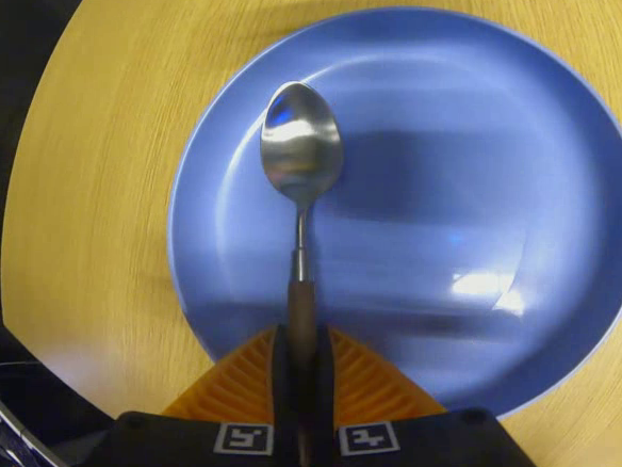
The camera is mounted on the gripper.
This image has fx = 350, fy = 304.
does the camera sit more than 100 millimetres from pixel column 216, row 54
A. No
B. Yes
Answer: B. Yes
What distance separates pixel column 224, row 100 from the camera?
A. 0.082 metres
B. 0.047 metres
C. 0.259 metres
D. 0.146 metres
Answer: D. 0.146 metres
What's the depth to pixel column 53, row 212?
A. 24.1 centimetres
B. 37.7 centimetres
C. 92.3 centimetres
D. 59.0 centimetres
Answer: A. 24.1 centimetres
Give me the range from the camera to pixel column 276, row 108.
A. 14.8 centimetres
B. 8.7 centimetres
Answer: A. 14.8 centimetres
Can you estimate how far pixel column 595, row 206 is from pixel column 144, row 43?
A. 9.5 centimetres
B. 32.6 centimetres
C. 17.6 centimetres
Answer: B. 32.6 centimetres
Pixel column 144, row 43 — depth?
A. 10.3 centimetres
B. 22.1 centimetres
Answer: B. 22.1 centimetres
